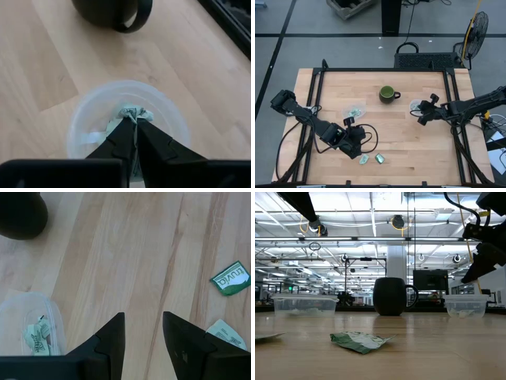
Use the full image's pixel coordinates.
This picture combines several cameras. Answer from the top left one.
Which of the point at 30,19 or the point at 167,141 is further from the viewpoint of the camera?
the point at 30,19

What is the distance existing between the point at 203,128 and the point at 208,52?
0.141 m

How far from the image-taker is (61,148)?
0.175 metres

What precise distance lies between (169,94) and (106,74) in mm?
92

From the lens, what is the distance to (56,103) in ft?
0.633

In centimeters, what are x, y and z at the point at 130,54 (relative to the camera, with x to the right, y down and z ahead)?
(0.6, -5.7, 25.1)

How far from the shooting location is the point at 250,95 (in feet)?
0.934

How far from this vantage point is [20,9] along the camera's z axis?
0.759 feet

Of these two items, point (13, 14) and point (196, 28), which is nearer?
point (13, 14)

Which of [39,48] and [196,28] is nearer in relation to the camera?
[39,48]

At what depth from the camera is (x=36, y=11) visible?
23.7cm

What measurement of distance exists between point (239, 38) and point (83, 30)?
0.924 ft

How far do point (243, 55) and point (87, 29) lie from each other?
0.282 metres

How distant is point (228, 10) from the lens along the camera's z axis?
1.090 ft

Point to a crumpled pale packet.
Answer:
[132, 112]

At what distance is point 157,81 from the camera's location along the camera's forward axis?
9.63 inches

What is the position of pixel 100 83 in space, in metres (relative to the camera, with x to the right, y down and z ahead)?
(-0.032, -0.014, 0.219)

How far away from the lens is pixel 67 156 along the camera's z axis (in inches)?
6.81
